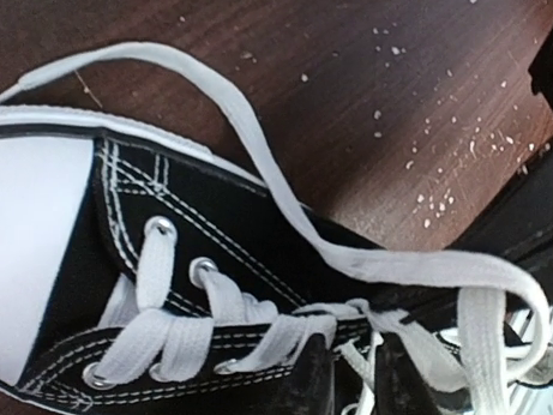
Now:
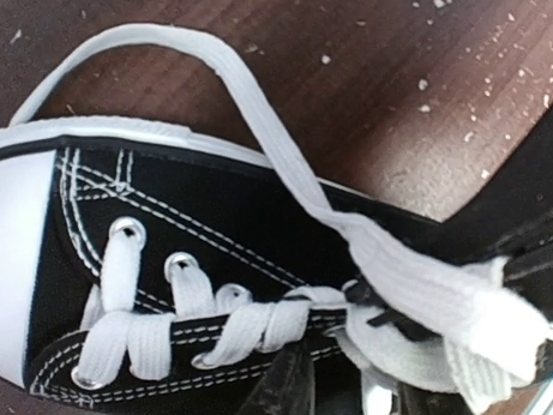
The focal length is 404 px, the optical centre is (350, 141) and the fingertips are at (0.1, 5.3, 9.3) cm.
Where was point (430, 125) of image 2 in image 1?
[380, 149]
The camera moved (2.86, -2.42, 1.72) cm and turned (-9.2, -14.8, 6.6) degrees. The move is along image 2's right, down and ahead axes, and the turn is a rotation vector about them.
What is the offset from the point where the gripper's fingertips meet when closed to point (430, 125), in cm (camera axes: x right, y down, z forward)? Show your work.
In image 1: (380, 149)
Lens distortion: small
Without the rotation = (380, 149) rotated by (9.2, 14.8, -6.6) degrees = (487, 72)
Disparity in x = 487 - 430 = 57 px
Pixels from centre = 487 - 350 = 137 px
Depth = (focal length * move right - pixels from centre * move ahead) / disparity = (404 * 2.86 - 137 * 1.72) / 57 = (1155.44 - 235.64) / 57 = 919.8 / 57 = 16.1 cm
Right of the camera = (x - centre x) * depth / focal length = (430 - 350) * 16.1 / 404 = 3.2 cm
Down from the camera = (y - centre y) * depth / focal length = (125 - 141) * 16.1 / 404 = -0.6 cm
Offset = (right, down, depth) - fingertips = (3.2, -0.6, 16.1) - (0.1, 5.3, 9.3) = (3.1, -5.9, 6.8) cm
Between the fingers? no
